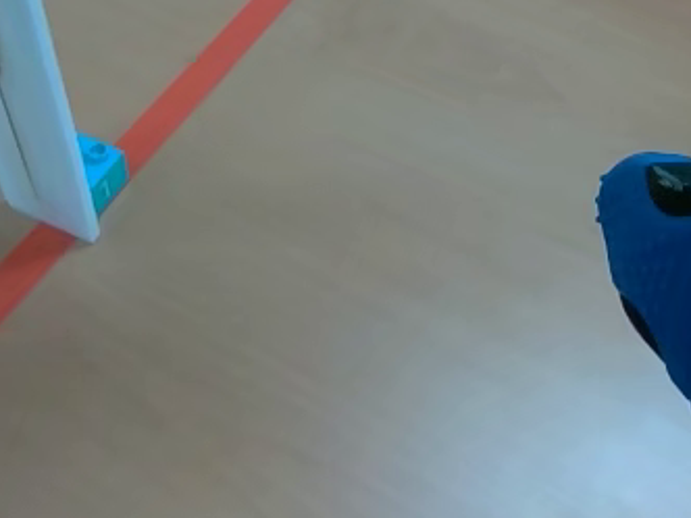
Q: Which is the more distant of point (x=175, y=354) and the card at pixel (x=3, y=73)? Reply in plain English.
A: For point (x=175, y=354) versus the card at pixel (x=3, y=73), the deeper object is point (x=175, y=354).
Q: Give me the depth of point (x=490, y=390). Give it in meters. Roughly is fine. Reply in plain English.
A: The distance from the camera to point (x=490, y=390) is 0.33 meters.
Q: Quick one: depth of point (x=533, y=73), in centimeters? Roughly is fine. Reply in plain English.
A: The range from the camera to point (x=533, y=73) is 43 centimeters.
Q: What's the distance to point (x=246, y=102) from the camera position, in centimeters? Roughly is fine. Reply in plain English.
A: The camera sees point (x=246, y=102) at a depth of 41 centimeters.
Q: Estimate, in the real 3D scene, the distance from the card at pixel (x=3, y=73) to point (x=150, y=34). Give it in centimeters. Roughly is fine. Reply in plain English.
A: distance from the card at pixel (x=3, y=73) to point (x=150, y=34) is roughly 16 centimeters
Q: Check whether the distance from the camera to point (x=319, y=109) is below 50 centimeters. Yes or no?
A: yes
